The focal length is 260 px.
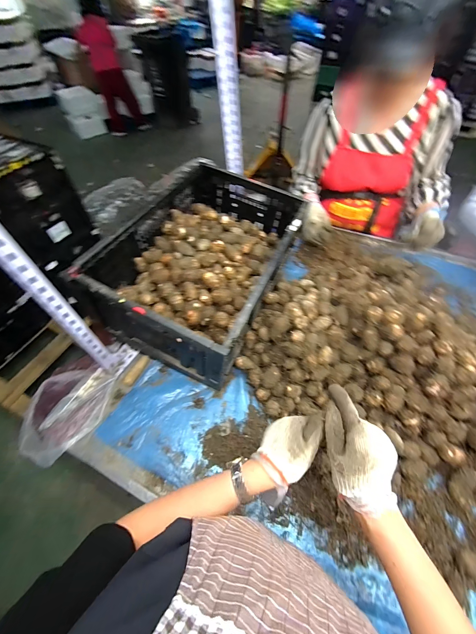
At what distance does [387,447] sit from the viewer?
354mm

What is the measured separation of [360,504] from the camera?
32.3cm

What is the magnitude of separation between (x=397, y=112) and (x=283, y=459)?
3.061 feet

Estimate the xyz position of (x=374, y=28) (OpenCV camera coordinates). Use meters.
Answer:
(0.334, -0.706, 0.636)

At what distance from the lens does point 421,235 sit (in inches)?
29.42

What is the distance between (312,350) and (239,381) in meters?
0.209

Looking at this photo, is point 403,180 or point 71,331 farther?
point 403,180

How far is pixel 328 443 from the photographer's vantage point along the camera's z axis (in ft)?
1.148

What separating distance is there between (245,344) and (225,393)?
0.453 ft

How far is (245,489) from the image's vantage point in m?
0.345

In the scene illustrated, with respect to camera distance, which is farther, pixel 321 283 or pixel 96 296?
pixel 321 283

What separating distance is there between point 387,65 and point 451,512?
3.403ft

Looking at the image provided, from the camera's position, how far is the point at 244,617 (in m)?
0.201

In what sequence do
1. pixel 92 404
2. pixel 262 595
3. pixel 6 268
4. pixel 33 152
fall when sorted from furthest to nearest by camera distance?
pixel 33 152 → pixel 92 404 → pixel 6 268 → pixel 262 595

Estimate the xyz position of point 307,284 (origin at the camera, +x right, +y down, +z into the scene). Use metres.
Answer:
(0.215, -0.101, 0.790)

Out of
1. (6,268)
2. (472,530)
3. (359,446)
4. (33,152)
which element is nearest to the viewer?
(359,446)

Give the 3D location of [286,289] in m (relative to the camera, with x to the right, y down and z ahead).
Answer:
(0.146, -0.085, 0.782)

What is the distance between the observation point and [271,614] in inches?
8.45

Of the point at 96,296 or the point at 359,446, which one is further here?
the point at 96,296

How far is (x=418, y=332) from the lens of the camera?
1.876ft

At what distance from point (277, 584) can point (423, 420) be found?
1.563 ft

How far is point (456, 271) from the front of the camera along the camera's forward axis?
2.842 ft

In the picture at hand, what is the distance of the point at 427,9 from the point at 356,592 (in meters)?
1.153
